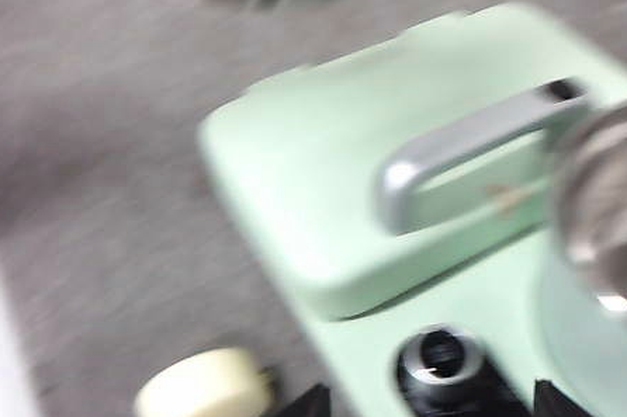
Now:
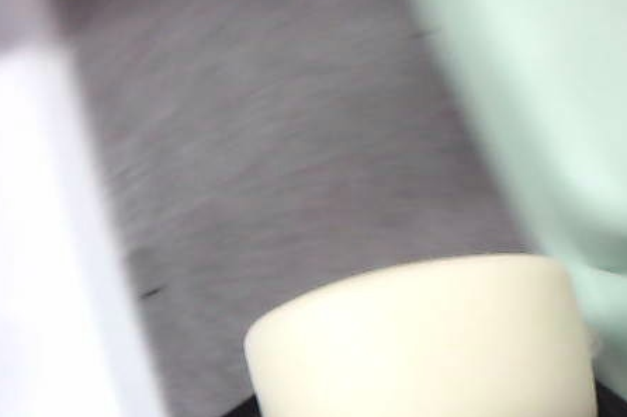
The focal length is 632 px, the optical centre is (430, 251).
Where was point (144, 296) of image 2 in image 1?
[42, 394]
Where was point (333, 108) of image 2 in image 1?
[182, 264]
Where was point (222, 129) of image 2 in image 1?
[104, 284]
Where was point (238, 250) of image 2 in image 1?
[111, 356]
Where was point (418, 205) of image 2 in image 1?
[237, 315]
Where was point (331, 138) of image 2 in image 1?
[179, 281]
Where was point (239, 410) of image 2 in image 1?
on the gripper
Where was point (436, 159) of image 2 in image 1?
[249, 286]
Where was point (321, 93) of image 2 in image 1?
[173, 256]
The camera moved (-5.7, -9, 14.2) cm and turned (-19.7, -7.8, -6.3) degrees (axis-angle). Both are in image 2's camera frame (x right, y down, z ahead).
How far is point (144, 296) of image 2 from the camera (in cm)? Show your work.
Same point in image 1: (42, 394)
Lens distortion: small
Without the rotation = (42, 394) rotated by (19.7, 7.8, 6.3) degrees = (154, 136)
Disparity in y = 136 - 296 = -160 px
Pixels from centre = 136 - 251 = -115 px
Depth = (focal length · move down - pixels from centre · move ahead) / disparity = (632 · (-9) - (-115) · 14.2) / (-160) = (-5688 - (-1633)) / (-160) = -4055 / (-160) = 25.3 cm
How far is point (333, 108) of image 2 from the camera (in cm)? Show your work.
Same point in image 1: (182, 264)
Lens distortion: small
Without the rotation = (182, 264) rotated by (19.7, 7.8, 6.3) degrees = (278, 20)
Disparity in y = 20 - 108 = -88 px
Pixels from centre = 20 - 251 = -231 px
Depth = (focal length · move down - pixels from centre · move ahead) / disparity = (632 · (-9) - (-231) · 14.2) / (-88) = (-5688 - (-3280.2)) / (-88) = -2407.8 / (-88) = 27.4 cm
